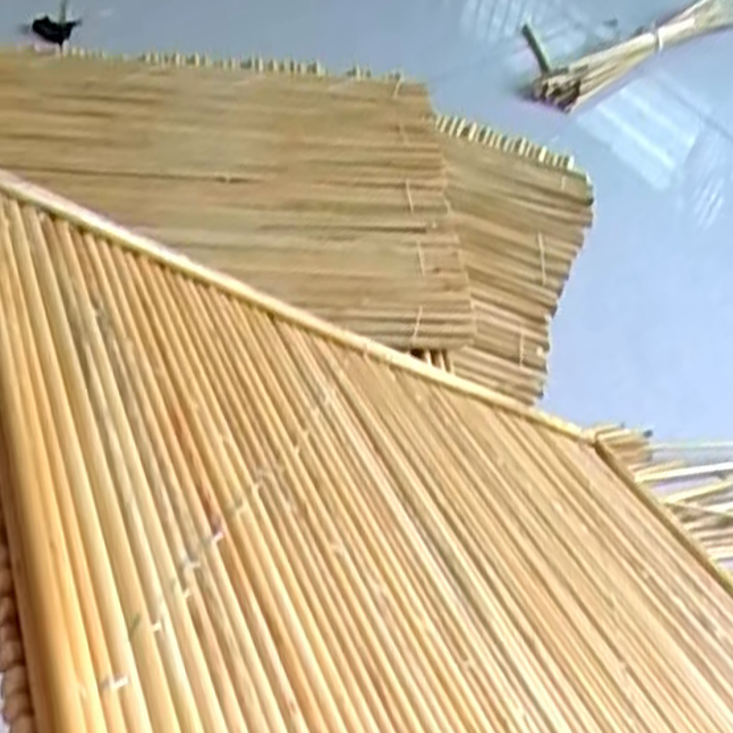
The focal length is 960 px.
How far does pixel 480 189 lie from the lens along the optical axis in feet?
3.511

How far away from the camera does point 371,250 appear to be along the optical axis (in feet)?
3.125

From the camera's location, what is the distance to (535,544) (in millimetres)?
411

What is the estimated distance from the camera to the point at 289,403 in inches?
14.57

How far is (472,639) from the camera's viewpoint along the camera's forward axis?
31.1 cm

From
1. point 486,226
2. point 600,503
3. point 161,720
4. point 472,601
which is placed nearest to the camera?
point 161,720

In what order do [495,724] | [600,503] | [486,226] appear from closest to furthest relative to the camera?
[495,724], [600,503], [486,226]

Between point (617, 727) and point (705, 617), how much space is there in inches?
6.12

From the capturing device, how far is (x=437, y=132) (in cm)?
112.7

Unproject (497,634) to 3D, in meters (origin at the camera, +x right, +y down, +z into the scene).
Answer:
(0.044, 0.091, 0.324)

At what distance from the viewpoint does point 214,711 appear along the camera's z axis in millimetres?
213

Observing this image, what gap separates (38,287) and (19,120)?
64.8 cm

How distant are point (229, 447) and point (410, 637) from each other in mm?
84

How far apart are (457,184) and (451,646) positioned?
2.686 feet

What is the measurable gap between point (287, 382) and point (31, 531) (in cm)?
17.7

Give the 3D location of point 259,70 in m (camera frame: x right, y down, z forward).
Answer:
(-0.123, -0.339, 1.109)

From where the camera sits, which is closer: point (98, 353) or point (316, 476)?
point (98, 353)

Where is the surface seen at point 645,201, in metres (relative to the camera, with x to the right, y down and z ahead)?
(0.346, -0.205, 1.214)

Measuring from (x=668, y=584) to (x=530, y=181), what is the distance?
0.721m

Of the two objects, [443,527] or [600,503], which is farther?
[600,503]

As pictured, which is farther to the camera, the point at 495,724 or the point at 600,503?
the point at 600,503

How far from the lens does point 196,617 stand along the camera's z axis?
0.774ft

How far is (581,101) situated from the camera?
1273mm
